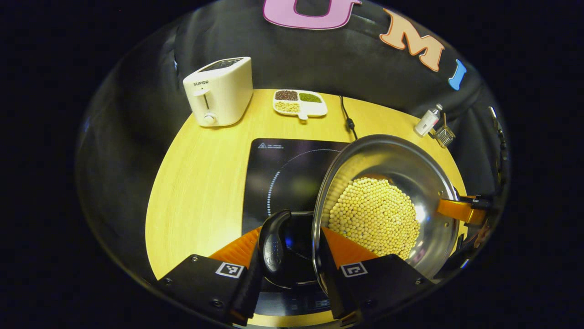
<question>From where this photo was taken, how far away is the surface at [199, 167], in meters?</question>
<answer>0.256</answer>
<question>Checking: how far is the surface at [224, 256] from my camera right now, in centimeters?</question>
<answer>7.8</answer>
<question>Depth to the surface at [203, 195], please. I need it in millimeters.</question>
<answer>225</answer>
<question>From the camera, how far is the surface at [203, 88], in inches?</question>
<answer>8.4</answer>
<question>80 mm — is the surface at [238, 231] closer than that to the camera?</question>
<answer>no</answer>
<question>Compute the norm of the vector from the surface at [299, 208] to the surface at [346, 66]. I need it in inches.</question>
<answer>20.0</answer>
